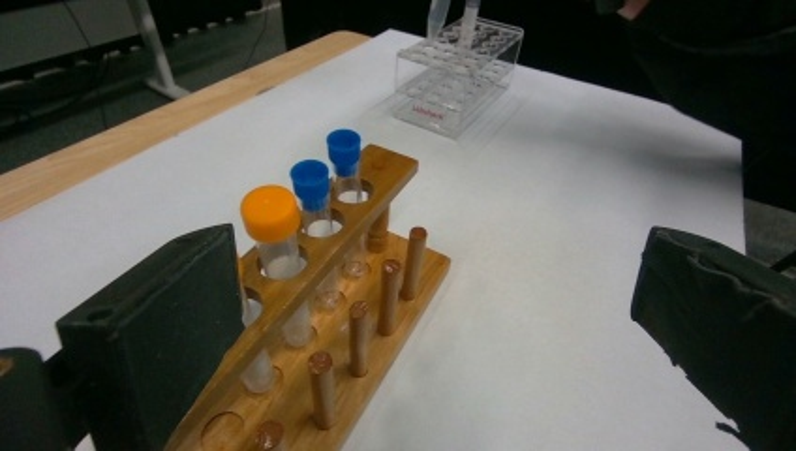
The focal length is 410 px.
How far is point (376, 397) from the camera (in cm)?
22.9
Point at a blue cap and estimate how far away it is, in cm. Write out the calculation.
Pixel: (344, 141)
Opposite edges: (343, 130), (343, 175)
Apparent size = 175 - 130 = 45 px
Actual size ~ 2.1 cm
Distance = focal length * actual size / apparent size = 410 * 2.1 / 45 = 19.1 cm
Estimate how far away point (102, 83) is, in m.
1.70
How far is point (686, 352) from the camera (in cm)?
7.4
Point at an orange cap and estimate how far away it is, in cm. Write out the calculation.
Pixel: (269, 207)
Opposite edges: (243, 214), (299, 214)
Apparent size = 299 - 243 = 56 px
Actual size ~ 2.0 cm
Distance = focal length * actual size / apparent size = 410 * 2.0 / 56 = 14.6 cm
